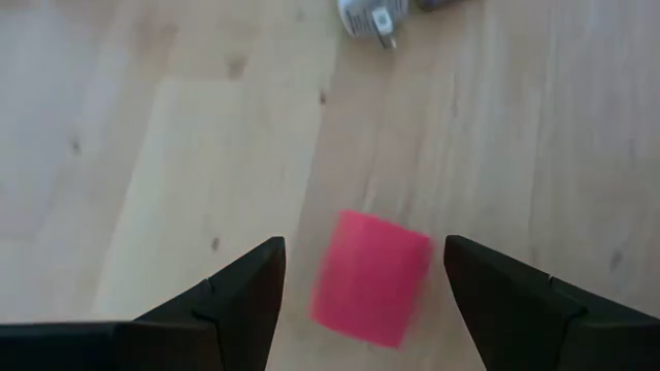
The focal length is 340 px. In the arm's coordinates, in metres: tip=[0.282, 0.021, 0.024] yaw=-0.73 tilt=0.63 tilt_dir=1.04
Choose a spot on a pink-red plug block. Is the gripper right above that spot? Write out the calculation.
Pink-red plug block: pixel (376, 261)
Going straight down, the gripper lands at: (366, 251)
Gap right in the picture ≈ 0.004 m
Gap up in the picture ≈ -0.003 m
Picture right, in the arm's axes = (cos(yaw), sin(yaw)) = (cos(-0.73), sin(-0.73)) = (0.745, -0.667)
Picture up, in the arm's axes = (-sin(yaw), cos(yaw)) = (0.667, 0.745)
Move = gap right × picture right + gap up × picture up = 0.004 × (0.745, -0.667) + (-0.003) × (0.667, 0.745) = (0.001, -0.005) m
Goal = tip + move = (0.282, 0.021) + (0.001, -0.005) = (0.283, 0.016) m
Length of the move = √(0.001² + (-0.005)²) = 0.005 m
Lined up (within 0.02 m)? 0.005 < 0.02, so yes
